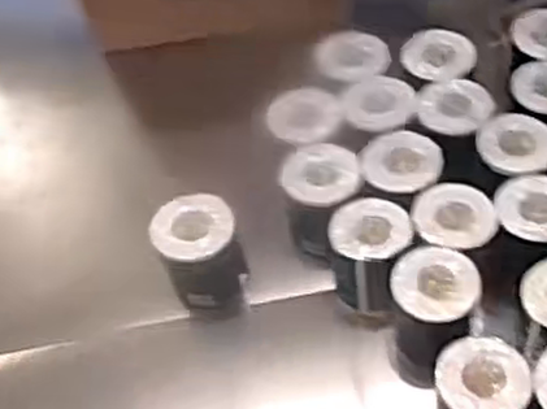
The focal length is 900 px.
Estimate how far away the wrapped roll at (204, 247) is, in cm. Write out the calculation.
Opposite edges: (200, 192), (200, 314)
True size ≈ 14.8 cm
Size in pixels = 314 − 192 = 122 px
Depth = focal length × true size / size in pixels = 900 × 14.8 / 122 = 109.2 cm
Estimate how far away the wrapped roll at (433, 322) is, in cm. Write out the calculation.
Opposite edges: (430, 245), (430, 387)
True size ≈ 16.2 cm
Size in pixels = 387 − 245 = 142 px
Depth = focal length × true size / size in pixels = 900 × 16.2 / 142 = 102.7 cm
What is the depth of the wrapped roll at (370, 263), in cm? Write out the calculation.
Opposite edges: (371, 197), (371, 316)
True size ≈ 13.9 cm
Size in pixels = 316 − 197 = 119 px
Depth = focal length × true size / size in pixels = 900 × 13.9 / 119 = 105.1 cm
